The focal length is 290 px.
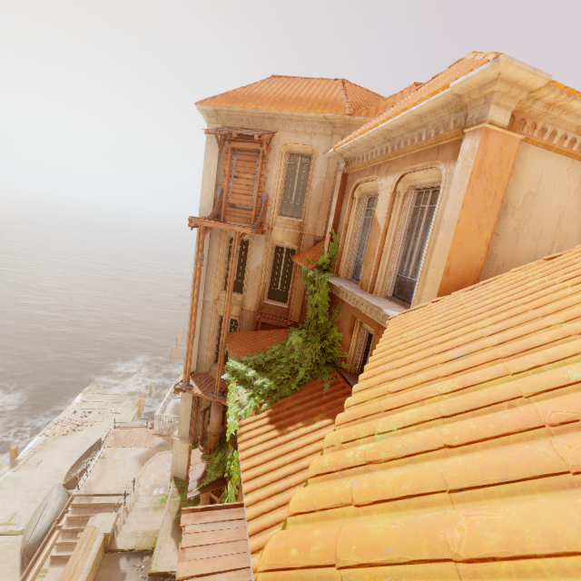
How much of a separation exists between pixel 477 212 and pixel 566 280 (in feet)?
8.29

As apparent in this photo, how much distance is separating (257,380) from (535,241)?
25.4 ft

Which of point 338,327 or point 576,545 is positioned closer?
point 576,545

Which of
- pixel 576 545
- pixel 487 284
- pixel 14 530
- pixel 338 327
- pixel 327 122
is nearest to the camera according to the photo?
pixel 576 545

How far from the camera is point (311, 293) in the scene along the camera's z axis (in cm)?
1008

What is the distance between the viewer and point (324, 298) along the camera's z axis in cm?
928

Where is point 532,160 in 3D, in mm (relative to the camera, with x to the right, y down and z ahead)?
(4184, -2253, 5023)

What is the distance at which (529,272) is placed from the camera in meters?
3.62

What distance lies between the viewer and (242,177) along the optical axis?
12453 millimetres

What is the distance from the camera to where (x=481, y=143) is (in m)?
4.53

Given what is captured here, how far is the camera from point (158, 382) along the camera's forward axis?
4022cm

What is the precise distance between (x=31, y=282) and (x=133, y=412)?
64.1 meters

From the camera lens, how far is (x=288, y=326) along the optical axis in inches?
508

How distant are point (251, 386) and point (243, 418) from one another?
1.33 metres

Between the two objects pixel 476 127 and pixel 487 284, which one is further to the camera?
pixel 476 127

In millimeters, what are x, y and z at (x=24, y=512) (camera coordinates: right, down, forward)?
(-16911, 14087, 18438)

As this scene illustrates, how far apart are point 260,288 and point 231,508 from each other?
871 centimetres

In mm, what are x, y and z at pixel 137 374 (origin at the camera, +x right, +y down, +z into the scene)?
(-21194, 11635, 40250)

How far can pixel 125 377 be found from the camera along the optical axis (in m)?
39.2

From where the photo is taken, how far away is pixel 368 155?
7.94 meters

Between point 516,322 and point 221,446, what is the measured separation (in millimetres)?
13145

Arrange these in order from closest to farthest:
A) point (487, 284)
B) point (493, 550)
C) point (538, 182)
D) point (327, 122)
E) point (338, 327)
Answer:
point (493, 550) < point (487, 284) < point (538, 182) < point (338, 327) < point (327, 122)

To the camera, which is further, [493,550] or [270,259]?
[270,259]
